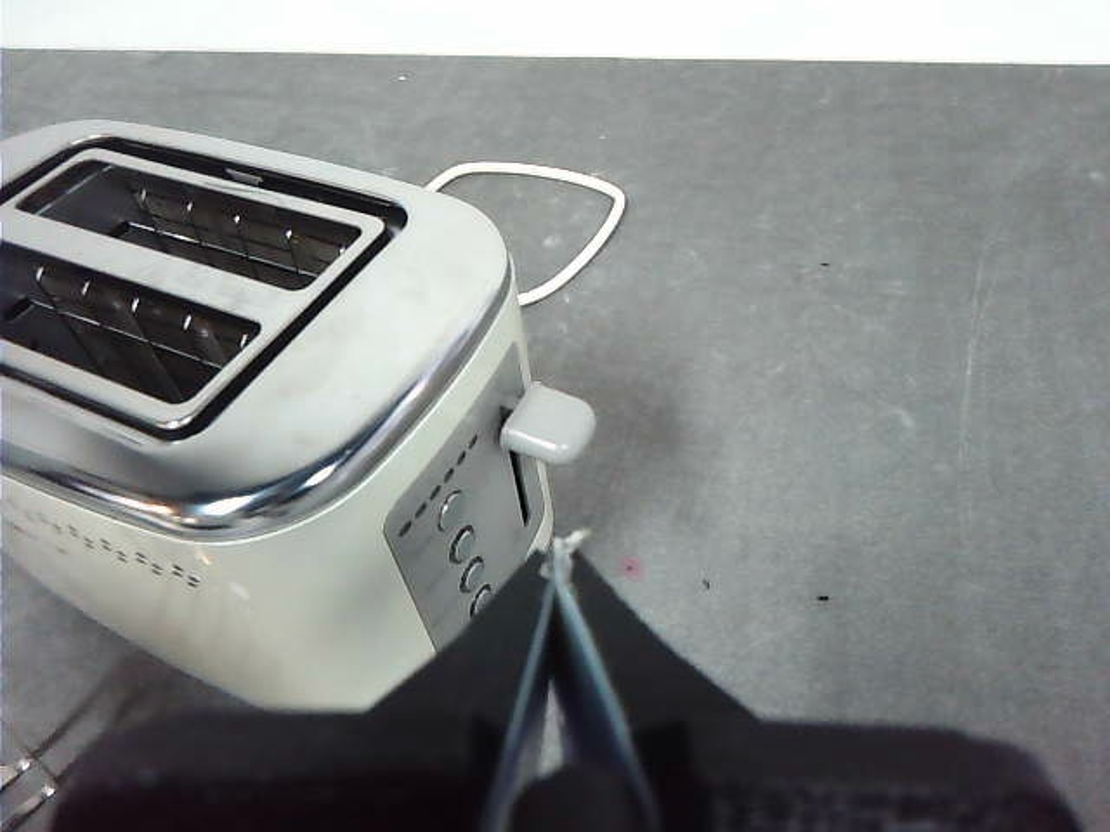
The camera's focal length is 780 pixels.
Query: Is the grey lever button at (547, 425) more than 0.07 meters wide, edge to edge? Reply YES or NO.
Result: NO.
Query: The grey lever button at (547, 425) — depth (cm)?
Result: About 27.6 centimeters.
